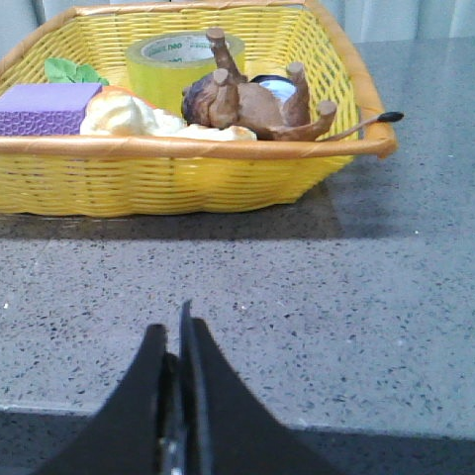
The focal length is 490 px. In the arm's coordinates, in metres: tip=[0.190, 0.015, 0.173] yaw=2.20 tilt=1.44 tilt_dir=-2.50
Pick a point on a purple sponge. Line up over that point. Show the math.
Purple sponge: pixel (39, 107)
Where the gripper would land: below the picture
Offset right in the picture: about -0.077 m
Offset up in the picture: about 0.193 m
Picture right, in the arm's axes = (cos(yaw), sin(yaw)) = (cos(2.20), sin(2.20)) = (-0.589, 0.808)
Picture up, in the arm's axes = (-sin(yaw), cos(yaw)) = (-0.808, -0.589)
Move = offset right * picture right + offset up * picture up = -0.077 * (-0.589, 0.808) + 0.193 * (-0.808, -0.589) = (-0.111, -0.176) m
New position = tip + move = (0.190, 0.015) + (-0.111, -0.176) = (0.079, -0.161) m
Distance to move = sqrt((-0.111)^2 + (-0.176)^2) = 0.208 m
Already lined up (within 0.02 m)? 0.208 >= 0.02, so no
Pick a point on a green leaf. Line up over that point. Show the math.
Green leaf: pixel (68, 69)
Where the gripper would land: below the picture
Offset right in the picture: about -0.086 m
Offset up in the picture: about 0.329 m
Picture right, in the arm's axes = (cos(yaw), sin(yaw)) = (cos(2.20), sin(2.20)) = (-0.589, 0.808)
Picture up, in the arm's axes = (-sin(yaw), cos(yaw)) = (-0.808, -0.589)
Move = offset right * picture right + offset up * picture up = -0.086 * (-0.589, 0.808) + 0.329 * (-0.808, -0.589) = (-0.215, -0.263) m
New position = tip + move = (0.190, 0.015) + (-0.215, -0.263) = (-0.025, -0.248) m
Distance to move = sqrt((-0.215)^2 + (-0.263)^2) = 0.340 m
Already lined up (within 0.02 m)? 0.340 >= 0.02, so no
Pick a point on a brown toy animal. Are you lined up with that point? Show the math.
Brown toy animal: pixel (249, 99)
Where the gripper would land: below the picture
Offset right in the picture: about 0.045 m
Offset up in the picture: about 0.194 m
Picture right, in the arm's axes = (cos(yaw), sin(yaw)) = (cos(2.20), sin(2.20)) = (-0.589, 0.808)
Picture up, in the arm's axes = (-sin(yaw), cos(yaw)) = (-0.808, -0.589)
Move = offset right * picture right + offset up * picture up = 0.045 * (-0.589, 0.808) + 0.194 * (-0.808, -0.589) = (-0.183, -0.078) m
New position = tip + move = (0.190, 0.015) + (-0.183, -0.078) = (0.007, -0.063) m
Distance to move = sqrt((-0.183)^2 + (-0.078)^2) = 0.199 m
Lined up (within 0.02 m)? 0.199 >= 0.02, so no
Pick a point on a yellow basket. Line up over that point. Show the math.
Yellow basket: pixel (151, 183)
Where the gripper would land: below the picture
Offset right in the picture: about -0.015 m
Offset up in the picture: about 0.154 m
Picture right, in the arm's axes = (cos(yaw), sin(yaw)) = (cos(2.20), sin(2.20)) = (-0.589, 0.808)
Picture up, in the arm's axes = (-sin(yaw), cos(yaw)) = (-0.808, -0.589)
Move = offset right * picture right + offset up * picture up = -0.015 * (-0.589, 0.808) + 0.154 * (-0.808, -0.589) = (-0.116, -0.103) m
New position = tip + move = (0.190, 0.015) + (-0.116, -0.103) = (0.074, -0.088) m
Distance to move = sqrt((-0.116)^2 + (-0.103)^2) = 0.155 m
Already lined up (within 0.02 m)? 0.155 >= 0.02, so no
